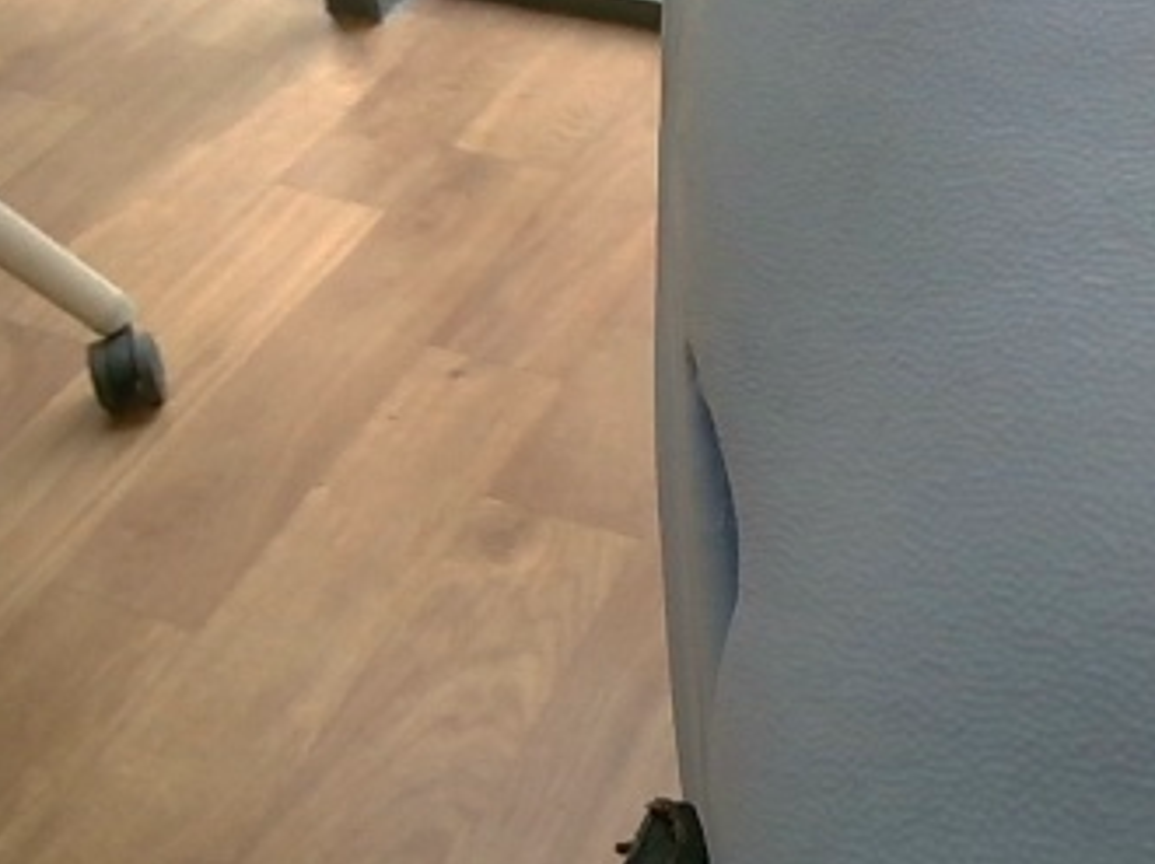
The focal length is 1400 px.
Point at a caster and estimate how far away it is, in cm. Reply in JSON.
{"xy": [120, 365], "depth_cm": 93.3}
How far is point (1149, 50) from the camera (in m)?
0.077
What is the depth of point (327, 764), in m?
0.741
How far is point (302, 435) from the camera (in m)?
0.922
